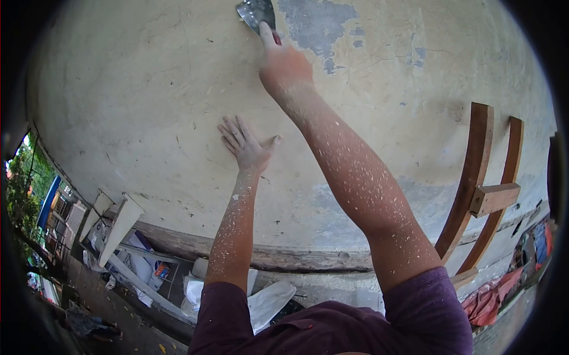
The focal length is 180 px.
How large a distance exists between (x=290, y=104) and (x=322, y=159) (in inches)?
3.20

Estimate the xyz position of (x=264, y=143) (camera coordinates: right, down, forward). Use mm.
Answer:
(-52, -88, 458)

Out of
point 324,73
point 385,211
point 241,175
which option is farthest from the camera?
point 241,175

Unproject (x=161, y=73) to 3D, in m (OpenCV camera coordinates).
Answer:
(-0.293, -0.251, 0.307)

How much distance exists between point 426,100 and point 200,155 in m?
0.63

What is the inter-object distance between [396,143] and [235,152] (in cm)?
41.4

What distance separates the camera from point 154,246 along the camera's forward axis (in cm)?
218.6

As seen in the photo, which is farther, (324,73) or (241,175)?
(241,175)

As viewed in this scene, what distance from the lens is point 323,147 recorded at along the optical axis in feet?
0.70

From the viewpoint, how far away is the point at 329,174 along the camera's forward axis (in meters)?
0.22

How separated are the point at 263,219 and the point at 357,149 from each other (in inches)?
26.17

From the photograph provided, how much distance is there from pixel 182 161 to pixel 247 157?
291 millimetres

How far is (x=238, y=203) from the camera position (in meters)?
0.36

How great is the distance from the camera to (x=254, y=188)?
397 millimetres

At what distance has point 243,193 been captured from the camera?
0.38 meters

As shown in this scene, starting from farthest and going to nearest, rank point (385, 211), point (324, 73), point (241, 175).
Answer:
point (241, 175)
point (324, 73)
point (385, 211)

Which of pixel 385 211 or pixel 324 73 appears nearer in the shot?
pixel 385 211

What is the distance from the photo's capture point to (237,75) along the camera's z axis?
322mm

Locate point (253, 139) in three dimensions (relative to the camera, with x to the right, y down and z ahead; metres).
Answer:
(-0.074, -0.092, 0.421)

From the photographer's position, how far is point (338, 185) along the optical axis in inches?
8.51

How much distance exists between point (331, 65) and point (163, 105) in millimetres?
419

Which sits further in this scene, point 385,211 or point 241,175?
point 241,175

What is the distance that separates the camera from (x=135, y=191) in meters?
0.82
